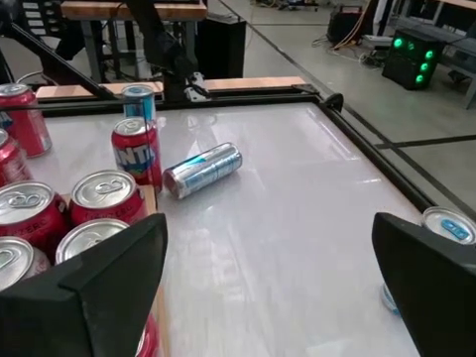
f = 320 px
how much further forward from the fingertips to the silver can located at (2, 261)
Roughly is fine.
9cm
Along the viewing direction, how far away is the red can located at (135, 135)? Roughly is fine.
45cm
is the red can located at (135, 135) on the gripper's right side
no
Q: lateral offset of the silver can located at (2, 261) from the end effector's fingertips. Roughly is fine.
17cm left
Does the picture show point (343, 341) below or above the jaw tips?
below
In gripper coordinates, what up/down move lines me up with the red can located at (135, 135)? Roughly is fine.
5cm down
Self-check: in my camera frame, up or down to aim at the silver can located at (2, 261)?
down
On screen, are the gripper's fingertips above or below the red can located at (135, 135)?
below
